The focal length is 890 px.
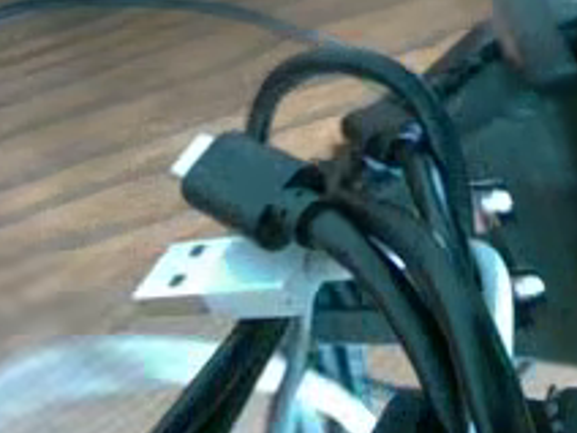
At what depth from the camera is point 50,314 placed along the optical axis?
335mm

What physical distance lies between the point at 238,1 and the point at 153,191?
0.092 meters

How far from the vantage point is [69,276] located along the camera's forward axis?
34.0cm

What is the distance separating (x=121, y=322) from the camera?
13.45 inches

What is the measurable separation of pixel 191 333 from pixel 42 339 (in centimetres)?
5.0

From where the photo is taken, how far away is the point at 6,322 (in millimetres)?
330

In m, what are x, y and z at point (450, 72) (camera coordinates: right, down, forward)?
(0.034, -0.030, 0.182)

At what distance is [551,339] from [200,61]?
23.0cm

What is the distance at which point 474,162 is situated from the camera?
162 mm

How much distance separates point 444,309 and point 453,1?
1.175 feet

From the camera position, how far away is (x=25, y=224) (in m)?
0.339

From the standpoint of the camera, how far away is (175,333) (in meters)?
0.347

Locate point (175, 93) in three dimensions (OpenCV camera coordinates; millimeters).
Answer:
(-43, -49, 368)

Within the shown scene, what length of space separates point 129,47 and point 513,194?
23.4cm

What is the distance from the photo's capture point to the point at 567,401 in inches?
3.41

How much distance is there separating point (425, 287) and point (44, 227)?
266mm

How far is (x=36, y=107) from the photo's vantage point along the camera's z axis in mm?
349

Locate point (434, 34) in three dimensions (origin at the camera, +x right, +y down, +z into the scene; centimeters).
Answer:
(6.9, -8.7, 41.6)
